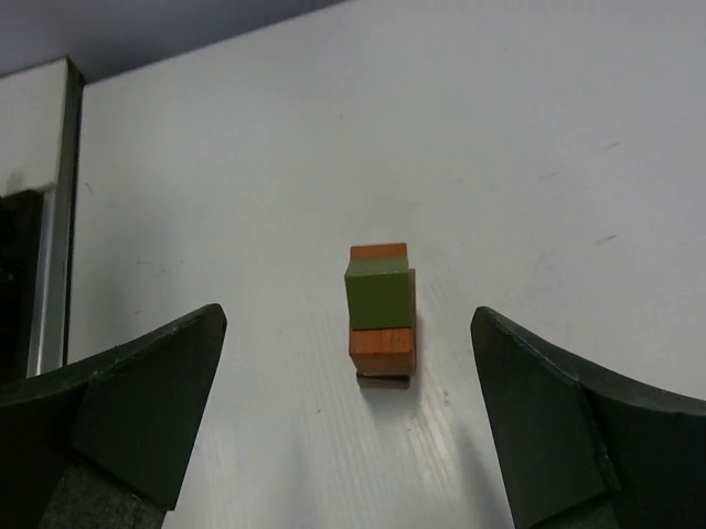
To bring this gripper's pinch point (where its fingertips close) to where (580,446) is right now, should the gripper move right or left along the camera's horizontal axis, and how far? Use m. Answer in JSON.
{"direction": "right", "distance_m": 0.044}

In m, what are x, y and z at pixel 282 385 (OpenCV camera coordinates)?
(-0.050, 0.078, 0.272)

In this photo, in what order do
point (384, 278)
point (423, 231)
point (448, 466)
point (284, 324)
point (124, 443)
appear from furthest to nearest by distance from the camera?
point (423, 231)
point (284, 324)
point (448, 466)
point (384, 278)
point (124, 443)

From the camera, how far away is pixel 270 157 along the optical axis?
0.37 meters

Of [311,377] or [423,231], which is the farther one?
[423,231]

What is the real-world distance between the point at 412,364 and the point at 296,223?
0.16m

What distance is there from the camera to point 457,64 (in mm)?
398

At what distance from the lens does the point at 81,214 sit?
372 millimetres

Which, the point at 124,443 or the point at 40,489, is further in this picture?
the point at 124,443

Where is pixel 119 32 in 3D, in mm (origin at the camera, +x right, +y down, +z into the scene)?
(-278, -262, 489)

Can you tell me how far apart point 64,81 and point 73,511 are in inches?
20.99

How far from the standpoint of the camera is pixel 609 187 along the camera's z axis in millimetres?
310

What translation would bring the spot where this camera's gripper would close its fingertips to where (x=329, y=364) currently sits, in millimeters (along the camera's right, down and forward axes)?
(-15, 46, 125)

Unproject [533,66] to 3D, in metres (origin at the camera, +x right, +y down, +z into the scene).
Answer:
(0.152, -0.174, 0.383)

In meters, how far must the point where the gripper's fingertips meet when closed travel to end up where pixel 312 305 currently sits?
0.15

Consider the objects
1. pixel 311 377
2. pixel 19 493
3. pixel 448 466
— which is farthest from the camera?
pixel 311 377

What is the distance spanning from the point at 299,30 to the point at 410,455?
0.43 metres

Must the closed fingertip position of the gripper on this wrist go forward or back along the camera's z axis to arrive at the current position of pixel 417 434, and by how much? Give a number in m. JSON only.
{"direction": "forward", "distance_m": 0.097}

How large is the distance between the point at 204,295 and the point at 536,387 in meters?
0.27

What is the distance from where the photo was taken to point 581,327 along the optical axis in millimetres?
263

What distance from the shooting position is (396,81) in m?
0.40

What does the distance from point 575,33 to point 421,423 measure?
1.233 feet

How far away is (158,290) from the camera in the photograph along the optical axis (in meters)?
0.32

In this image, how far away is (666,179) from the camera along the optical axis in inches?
12.07

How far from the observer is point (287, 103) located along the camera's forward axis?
0.41 m

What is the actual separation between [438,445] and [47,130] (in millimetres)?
464

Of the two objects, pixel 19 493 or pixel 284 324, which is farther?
pixel 284 324
